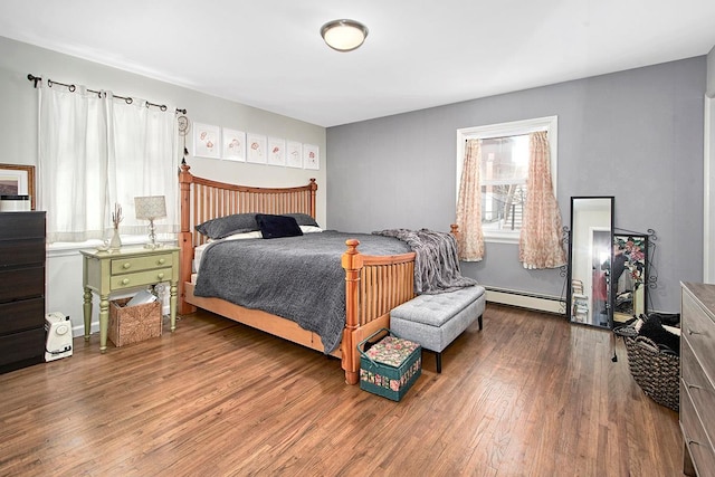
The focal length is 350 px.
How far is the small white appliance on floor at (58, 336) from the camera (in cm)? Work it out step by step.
Endpoints: (58, 311), (57, 360)
True span ≈ 36.5 cm
Span in the image = √((58 - 57)² + (360 - 311)²) = 49 px
Depth = focal length × true span / span in the image = 350 × 36.5 / 49 = 260.7 cm
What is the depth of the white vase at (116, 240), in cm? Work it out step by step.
Endpoints: (114, 227), (118, 251)
True span ≈ 20.9 cm
Span in the image = √((118 - 114)² + (251 - 227)²) = 24 px
Depth = focal length × true span / span in the image = 350 × 20.9 / 24 = 304.8 cm
